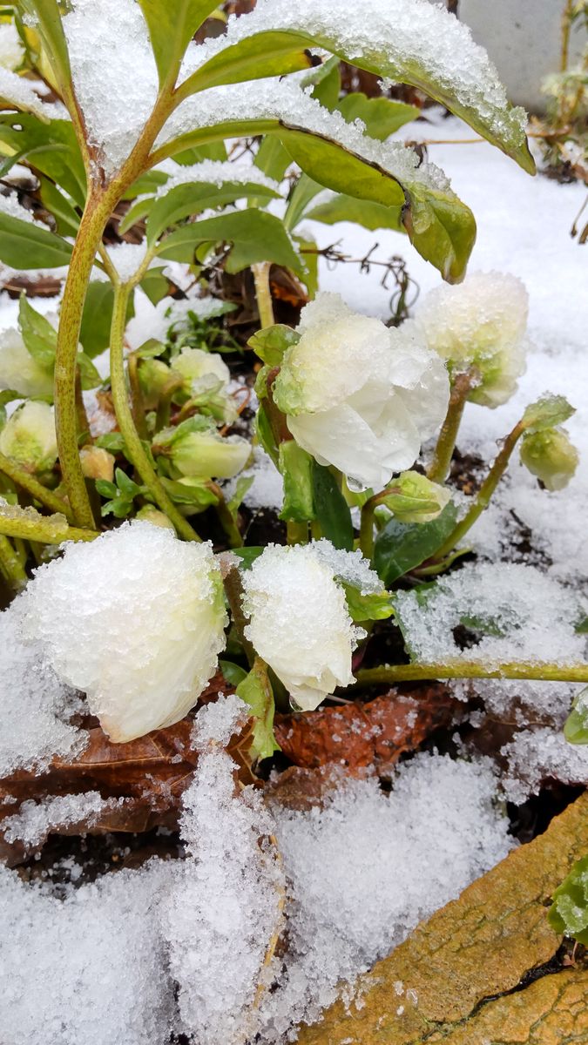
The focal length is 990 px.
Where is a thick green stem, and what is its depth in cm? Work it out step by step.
Location: (70, 351)
Endpoints: (77, 521), (89, 194)
Apparent span = sqrt((89 - 77)^2 + (521 - 194)^2) = 327 px
Real span: about 10.4 cm
Depth = focal length * real span / apparent span = 990 * 10.4 / 327 = 31.5 cm
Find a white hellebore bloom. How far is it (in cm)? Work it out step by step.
Location: (130, 623)
Endpoints: (100, 536), (165, 724)
Apparent span = sqrt((165 - 100)^2 + (724 - 536)^2) = 199 px
Real span: about 5.7 cm
Depth = focal length * real span / apparent span = 990 * 5.7 / 199 = 28.4 cm
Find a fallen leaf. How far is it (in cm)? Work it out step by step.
Location: (366, 730)
Endpoints: (280, 746), (458, 706)
Apparent span = sqrt((458 - 280)^2 + (746 - 706)^2) = 182 px
Real span: about 6.7 cm
Depth = focal length * real span / apparent span = 990 * 6.7 / 182 = 36.4 cm
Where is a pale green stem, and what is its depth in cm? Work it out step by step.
Location: (126, 417)
Endpoints: (114, 289), (181, 536)
Apparent span = sqrt((181 - 114)^2 + (536 - 289)^2) = 256 px
Real span: about 9.4 cm
Depth = focal length * real span / apparent span = 990 * 9.4 / 256 = 36.4 cm
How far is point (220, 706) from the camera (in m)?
0.327
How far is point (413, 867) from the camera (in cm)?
34.4
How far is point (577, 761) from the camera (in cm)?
36.1
